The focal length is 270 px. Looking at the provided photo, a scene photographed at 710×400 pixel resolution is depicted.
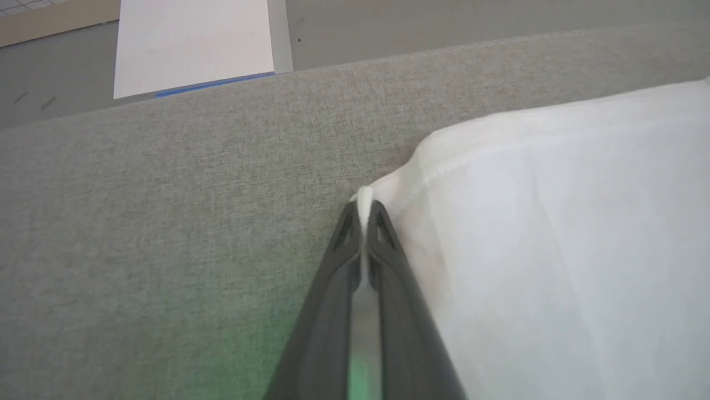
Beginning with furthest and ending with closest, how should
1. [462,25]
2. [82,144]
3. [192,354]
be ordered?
1. [462,25]
2. [82,144]
3. [192,354]

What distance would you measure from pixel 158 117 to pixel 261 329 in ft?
0.329

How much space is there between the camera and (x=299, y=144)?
113 mm

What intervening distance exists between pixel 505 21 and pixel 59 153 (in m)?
0.680

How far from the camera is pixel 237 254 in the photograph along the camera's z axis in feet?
0.329

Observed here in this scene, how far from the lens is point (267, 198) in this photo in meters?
0.106

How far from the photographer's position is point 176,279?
9.9 centimetres

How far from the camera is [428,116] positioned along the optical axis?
0.118 m

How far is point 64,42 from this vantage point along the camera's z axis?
544 millimetres

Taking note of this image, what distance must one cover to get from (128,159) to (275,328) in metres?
0.094

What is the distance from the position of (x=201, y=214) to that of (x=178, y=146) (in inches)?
1.29

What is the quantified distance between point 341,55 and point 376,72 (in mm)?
450

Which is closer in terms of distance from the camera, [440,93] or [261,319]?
[261,319]

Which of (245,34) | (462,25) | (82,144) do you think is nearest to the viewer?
(82,144)

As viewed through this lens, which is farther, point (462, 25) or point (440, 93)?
point (462, 25)

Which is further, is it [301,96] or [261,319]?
[301,96]

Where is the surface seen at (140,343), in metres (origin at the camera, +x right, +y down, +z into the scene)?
(-0.076, 0.055, 0.094)

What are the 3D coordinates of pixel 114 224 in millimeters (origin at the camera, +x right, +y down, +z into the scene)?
(-96, 13, 107)

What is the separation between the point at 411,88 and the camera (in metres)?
0.122

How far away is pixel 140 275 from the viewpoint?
0.102m

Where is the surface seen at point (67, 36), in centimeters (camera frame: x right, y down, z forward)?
(-61.0, -32.9, 54.6)

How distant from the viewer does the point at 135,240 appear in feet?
0.336

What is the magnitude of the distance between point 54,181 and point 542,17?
74.2 centimetres
